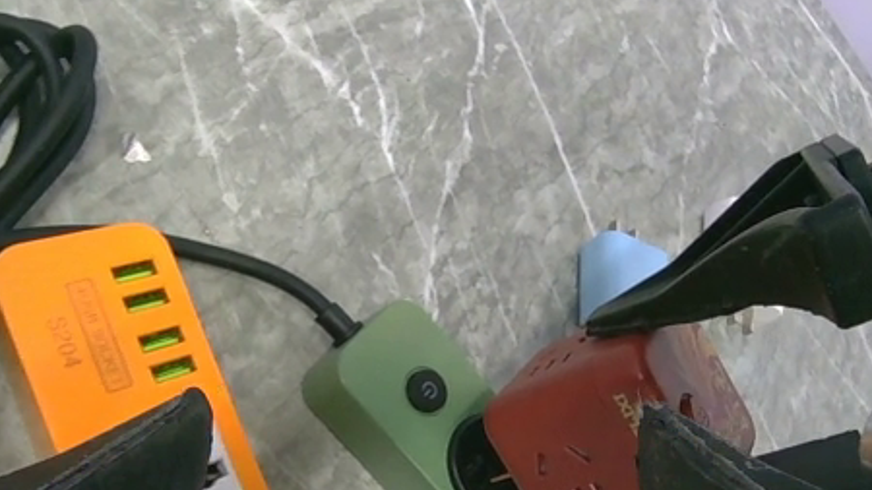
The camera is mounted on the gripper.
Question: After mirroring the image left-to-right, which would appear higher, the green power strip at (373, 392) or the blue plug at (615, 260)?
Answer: the blue plug

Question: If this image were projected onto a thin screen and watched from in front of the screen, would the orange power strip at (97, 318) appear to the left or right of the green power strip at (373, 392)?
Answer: left

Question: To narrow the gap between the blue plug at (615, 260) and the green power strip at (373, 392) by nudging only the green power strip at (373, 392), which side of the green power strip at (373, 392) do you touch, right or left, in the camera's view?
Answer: left

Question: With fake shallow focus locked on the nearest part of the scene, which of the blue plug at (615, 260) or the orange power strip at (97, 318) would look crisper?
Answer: the orange power strip

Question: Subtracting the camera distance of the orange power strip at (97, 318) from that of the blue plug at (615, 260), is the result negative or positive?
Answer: positive

